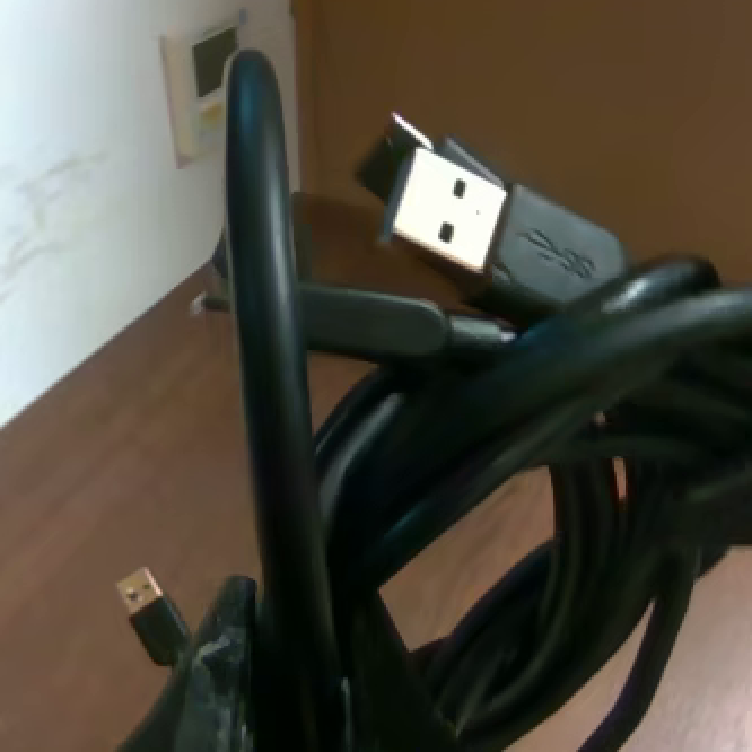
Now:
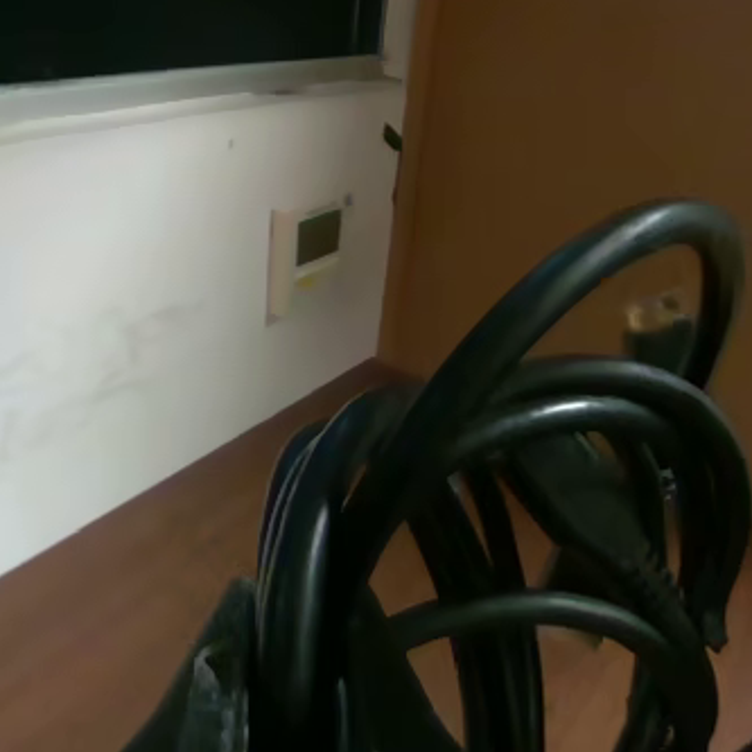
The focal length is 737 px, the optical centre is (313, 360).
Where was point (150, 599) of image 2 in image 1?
[110, 461]
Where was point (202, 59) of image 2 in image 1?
out of view
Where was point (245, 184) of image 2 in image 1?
[123, 7]
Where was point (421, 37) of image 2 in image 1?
out of view
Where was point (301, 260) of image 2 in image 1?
[202, 91]
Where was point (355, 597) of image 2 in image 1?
on the gripper
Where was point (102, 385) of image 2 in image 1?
[12, 253]
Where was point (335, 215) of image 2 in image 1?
[230, 35]
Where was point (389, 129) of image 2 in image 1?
out of view
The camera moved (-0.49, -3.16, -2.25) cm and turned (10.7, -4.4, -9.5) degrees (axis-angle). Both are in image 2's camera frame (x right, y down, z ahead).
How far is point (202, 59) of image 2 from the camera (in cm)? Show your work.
Match in image 1: out of view, so can't triangulate
Depth ≈ 71.7 cm
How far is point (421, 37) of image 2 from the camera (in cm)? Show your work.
Match in image 1: out of view, so can't triangulate
Depth ≈ 85.9 cm
